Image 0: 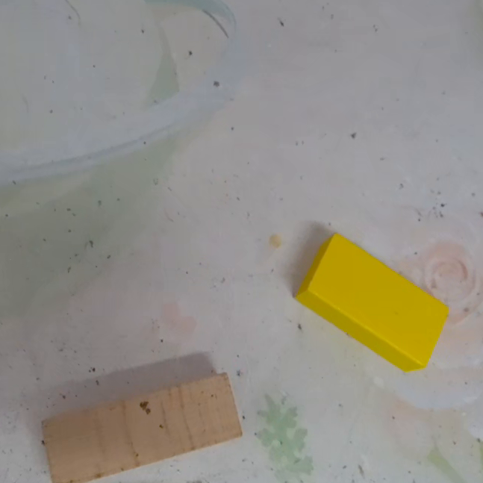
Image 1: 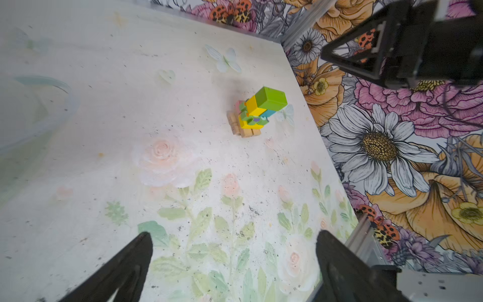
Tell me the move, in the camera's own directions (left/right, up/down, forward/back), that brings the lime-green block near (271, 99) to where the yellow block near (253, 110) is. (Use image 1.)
31 mm left; 17 mm down; 23 mm forward
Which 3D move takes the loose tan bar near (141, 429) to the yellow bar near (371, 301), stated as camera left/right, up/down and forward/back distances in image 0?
99 mm right; 47 mm up; 25 mm forward
